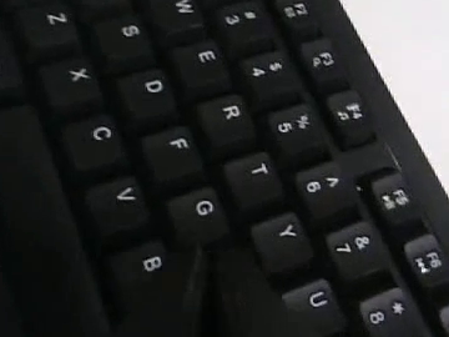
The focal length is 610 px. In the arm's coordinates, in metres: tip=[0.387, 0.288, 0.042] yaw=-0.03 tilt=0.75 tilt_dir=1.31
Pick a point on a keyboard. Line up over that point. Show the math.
Keyboard: at (125, 75)
Going straight down, the gripper lands at: (175, 333)
Gap right in the image ≈ -0.015 m
Gap up in the image ≈ 0.071 m
Image right, in the arm's axes = (cos(yaw), sin(yaw)) = (cos(-0.03), sin(-0.03)) = (1.000, -0.030)
Image up, in the arm's axes = (-sin(yaw), cos(yaw)) = (0.030, 1.000)
Move = gap right * image right + gap up * image up = -0.015 * (1.000, -0.030) + 0.071 * (0.030, 1.000) = (-0.013, 0.071) m
Target = tip + move = (0.387, 0.288) + (-0.013, 0.071) = (0.374, 0.359) m
Distance to move = sqrt((-0.013)^2 + 0.071^2) = 0.072 m
Already lined up (within 0.02 m)? 0.072 >= 0.02, so no
